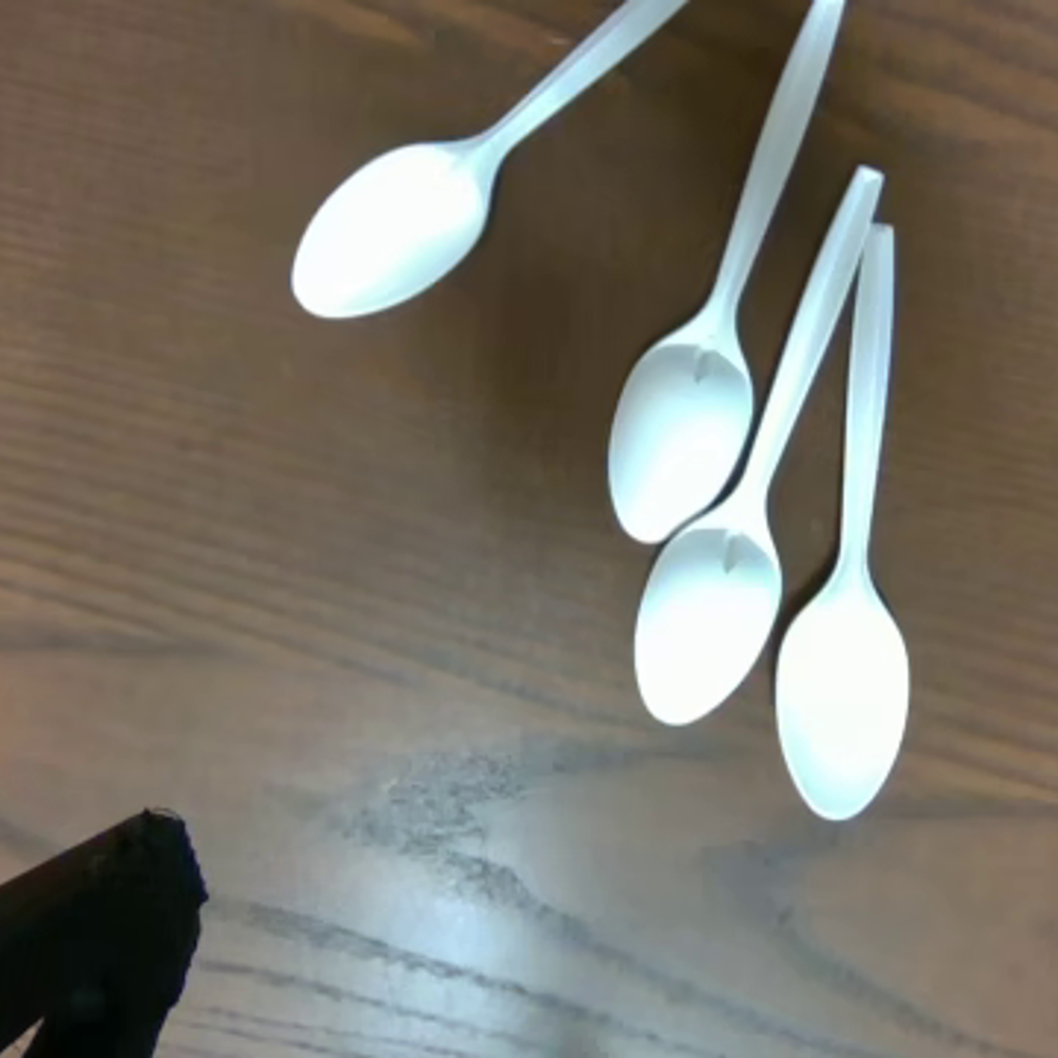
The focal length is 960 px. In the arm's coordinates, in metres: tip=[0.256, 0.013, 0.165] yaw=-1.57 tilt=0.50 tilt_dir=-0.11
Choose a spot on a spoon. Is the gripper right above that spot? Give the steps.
Spoon: pixel (712, 598)
Going straight down, the gripper lands at: (587, 676)
Gap right in the picture ≈ 0.035 m
Gap up in the picture ≈ 0.023 m
Picture right, in the arm's axes = (cos(yaw), sin(yaw)) = (cos(-1.57), sin(-1.57)) = (0.001, -1.000)
Picture up, in the arm's axes = (-sin(yaw), cos(yaw)) = (1.000, 0.001)
Move = gap right · picture right + gap up · picture up = 0.035 · (0.001, -1.000) + 0.023 · (1.000, 0.001) = (0.023, -0.035) m
New position = tip + move = (0.256, 0.013) + (0.023, -0.035) = (0.279, -0.022) m
Distance to move = √(0.023² + (-0.035)²) = 0.042 m
Lined up (within 0.02 m)? 0.042 ≥ 0.02, so no
